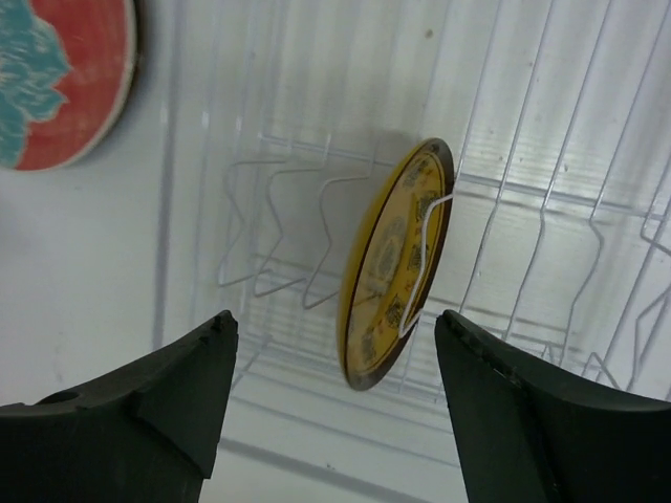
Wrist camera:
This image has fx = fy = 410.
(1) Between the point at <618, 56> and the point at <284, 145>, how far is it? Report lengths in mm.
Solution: 229 mm
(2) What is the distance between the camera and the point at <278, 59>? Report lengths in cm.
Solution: 29.9 cm
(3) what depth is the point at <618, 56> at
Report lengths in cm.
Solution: 25.7 cm
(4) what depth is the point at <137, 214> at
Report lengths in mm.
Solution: 355 mm
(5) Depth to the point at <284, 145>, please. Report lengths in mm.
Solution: 314 mm
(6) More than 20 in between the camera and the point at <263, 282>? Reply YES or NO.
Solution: NO
